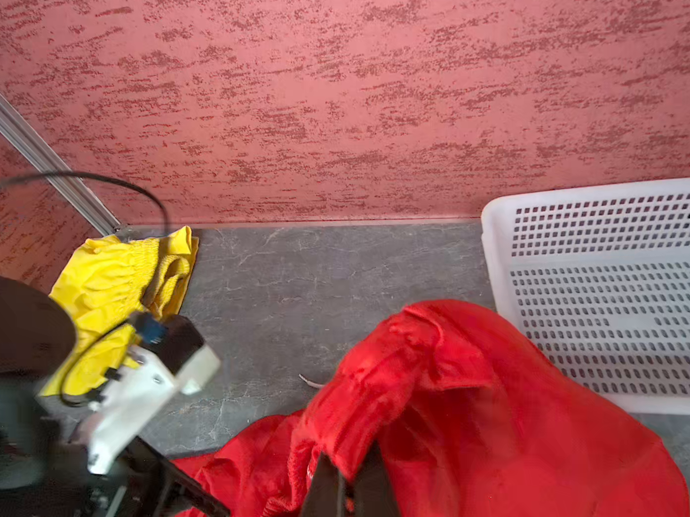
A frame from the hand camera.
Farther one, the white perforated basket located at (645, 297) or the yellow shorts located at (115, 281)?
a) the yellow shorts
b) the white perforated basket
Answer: a) the yellow shorts
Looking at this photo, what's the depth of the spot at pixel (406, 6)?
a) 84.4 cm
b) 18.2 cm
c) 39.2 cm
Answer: c) 39.2 cm
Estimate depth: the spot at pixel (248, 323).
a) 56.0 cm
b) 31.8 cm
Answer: a) 56.0 cm
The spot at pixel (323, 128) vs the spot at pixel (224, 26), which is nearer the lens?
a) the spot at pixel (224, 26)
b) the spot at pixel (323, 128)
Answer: a) the spot at pixel (224, 26)
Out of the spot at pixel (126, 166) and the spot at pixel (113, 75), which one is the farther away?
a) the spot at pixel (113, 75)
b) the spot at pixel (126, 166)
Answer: b) the spot at pixel (126, 166)
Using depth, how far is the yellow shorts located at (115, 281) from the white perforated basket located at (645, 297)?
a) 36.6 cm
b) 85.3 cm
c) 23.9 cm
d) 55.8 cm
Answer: b) 85.3 cm
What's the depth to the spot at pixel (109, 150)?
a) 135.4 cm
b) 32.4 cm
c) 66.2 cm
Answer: c) 66.2 cm
